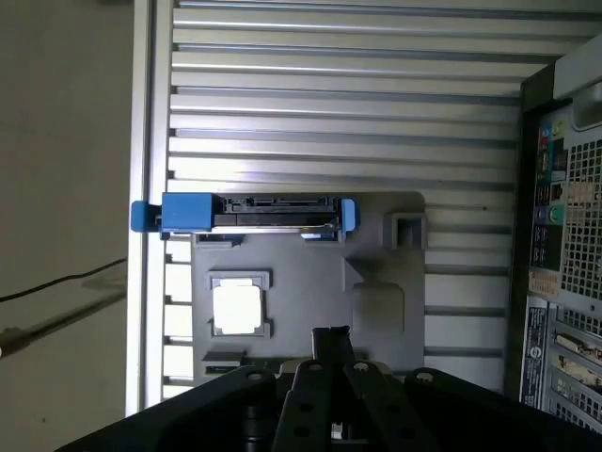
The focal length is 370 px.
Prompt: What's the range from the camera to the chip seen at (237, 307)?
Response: ~0.331 m

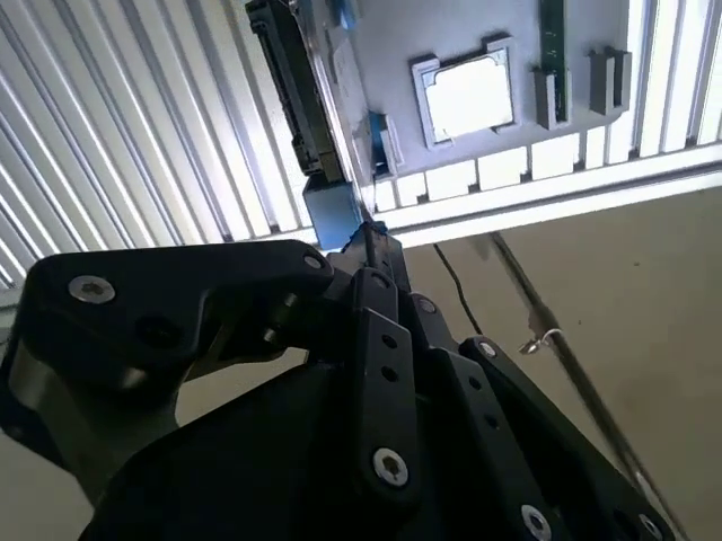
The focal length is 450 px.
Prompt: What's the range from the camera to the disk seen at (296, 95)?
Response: ~0.158 m

